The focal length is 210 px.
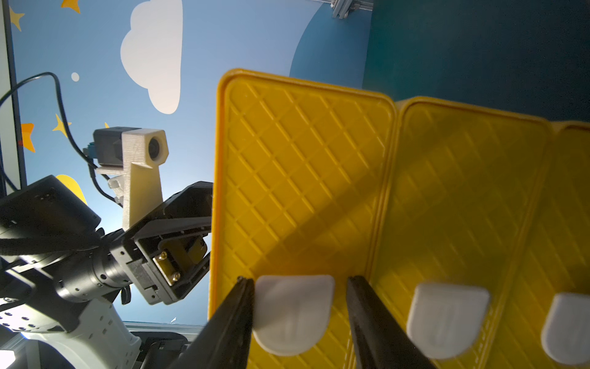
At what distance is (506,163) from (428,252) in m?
0.048

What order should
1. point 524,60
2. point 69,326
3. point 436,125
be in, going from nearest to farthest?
point 436,125
point 524,60
point 69,326

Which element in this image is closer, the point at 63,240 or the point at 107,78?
the point at 63,240

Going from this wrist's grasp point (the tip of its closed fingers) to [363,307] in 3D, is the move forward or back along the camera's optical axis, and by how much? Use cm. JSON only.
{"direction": "back", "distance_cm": 1.7}

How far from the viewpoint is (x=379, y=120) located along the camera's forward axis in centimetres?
8.4

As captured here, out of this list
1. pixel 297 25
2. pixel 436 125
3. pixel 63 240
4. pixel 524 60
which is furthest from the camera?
pixel 297 25

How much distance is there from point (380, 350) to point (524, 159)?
0.095m

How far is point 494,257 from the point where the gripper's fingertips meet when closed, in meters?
0.090

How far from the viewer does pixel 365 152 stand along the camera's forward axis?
86 millimetres

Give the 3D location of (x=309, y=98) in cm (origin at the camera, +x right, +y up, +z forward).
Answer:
(0.6, 2.9, 8.2)

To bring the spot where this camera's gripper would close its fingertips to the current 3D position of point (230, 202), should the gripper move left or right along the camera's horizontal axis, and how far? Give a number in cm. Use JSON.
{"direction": "left", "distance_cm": 3.2}

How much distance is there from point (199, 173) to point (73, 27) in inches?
19.41

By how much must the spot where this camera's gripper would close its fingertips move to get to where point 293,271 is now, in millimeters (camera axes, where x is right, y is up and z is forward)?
(-5, 10, 1)

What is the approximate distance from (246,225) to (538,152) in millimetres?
129

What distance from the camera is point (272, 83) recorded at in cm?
8.0

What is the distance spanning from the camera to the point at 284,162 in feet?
0.282

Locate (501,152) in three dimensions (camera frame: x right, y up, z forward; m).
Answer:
(0.088, 0.009, 0.087)

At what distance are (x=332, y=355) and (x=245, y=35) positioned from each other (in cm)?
67.3

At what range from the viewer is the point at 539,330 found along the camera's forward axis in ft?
0.345

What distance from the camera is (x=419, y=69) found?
0.312 metres

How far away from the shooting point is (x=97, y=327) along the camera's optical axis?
0.304 m

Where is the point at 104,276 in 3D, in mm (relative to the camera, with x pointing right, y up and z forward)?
(-197, -97, 214)

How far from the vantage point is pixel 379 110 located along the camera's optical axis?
0.273ft

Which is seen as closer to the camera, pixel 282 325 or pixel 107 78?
pixel 282 325

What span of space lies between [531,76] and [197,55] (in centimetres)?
67.3

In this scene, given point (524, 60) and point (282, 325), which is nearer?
point (282, 325)

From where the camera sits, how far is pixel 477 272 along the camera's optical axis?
0.097m
